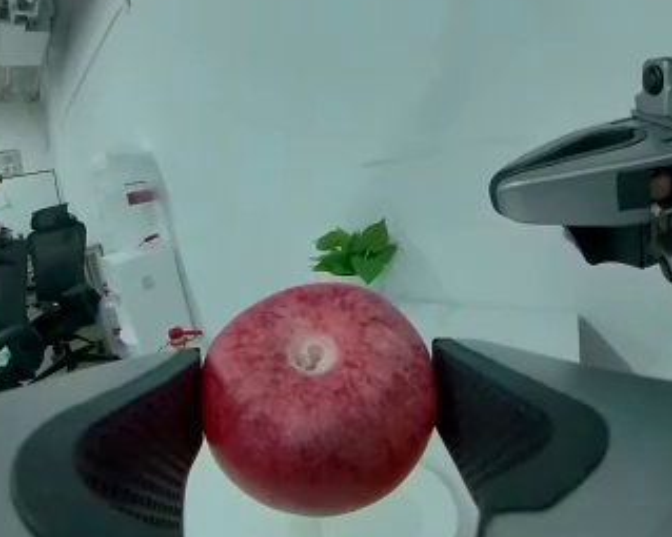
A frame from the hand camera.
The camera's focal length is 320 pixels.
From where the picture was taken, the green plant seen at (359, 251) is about 65cm away.
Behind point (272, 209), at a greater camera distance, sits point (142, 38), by 18cm.
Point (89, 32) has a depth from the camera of 146cm.
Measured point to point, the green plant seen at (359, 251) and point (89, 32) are 254cm apart.
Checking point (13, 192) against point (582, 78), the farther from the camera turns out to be point (13, 192).
